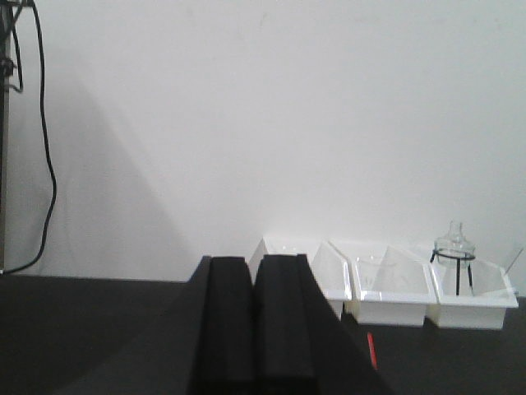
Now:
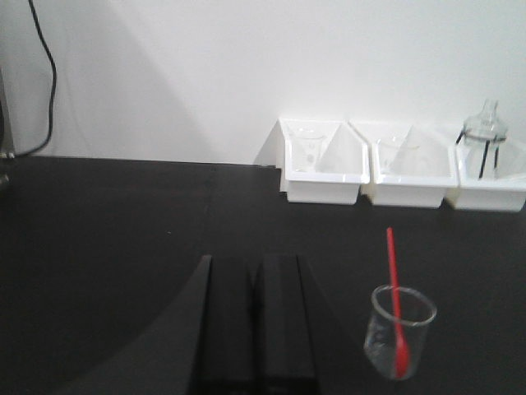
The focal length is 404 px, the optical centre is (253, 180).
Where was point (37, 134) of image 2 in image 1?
[28, 252]
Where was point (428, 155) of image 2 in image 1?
[406, 272]
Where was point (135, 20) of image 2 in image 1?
[135, 149]
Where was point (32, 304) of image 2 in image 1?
out of view
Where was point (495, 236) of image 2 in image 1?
[478, 353]
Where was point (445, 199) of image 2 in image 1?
[426, 317]
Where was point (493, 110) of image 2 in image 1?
[459, 231]
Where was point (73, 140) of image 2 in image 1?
[62, 258]
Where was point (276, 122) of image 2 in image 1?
[260, 240]
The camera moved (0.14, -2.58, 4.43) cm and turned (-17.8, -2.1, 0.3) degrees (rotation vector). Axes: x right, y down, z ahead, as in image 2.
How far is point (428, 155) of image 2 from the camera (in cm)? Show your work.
In image 1: (406, 272)
Lens distortion: small
Corrected for the turn = (406, 272) rotated by (17.8, 2.1, -0.3) degrees = (420, 144)
Disparity in y = 144 - 155 = -11 px
Pixels from centre = 144 - 180 = -36 px
Depth = (focal length · move down - pixels from centre · move ahead) / disparity = (404 · (-2.58) - (-36) · 4.43) / (-11) = (-1042.32 - (-159.48)) / (-11) = -882.84 / (-11) = 80.3 cm
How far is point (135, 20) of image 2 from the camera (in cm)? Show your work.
In image 1: (135, 149)
Lens distortion: small
Corrected for the turn = (135, 149) rotated by (17.8, 2.1, -0.3) degrees = (142, 17)
Disparity in x = 142 - 135 = 7 px, too small to triangulate
Estimated depth ≈ 82.7 cm
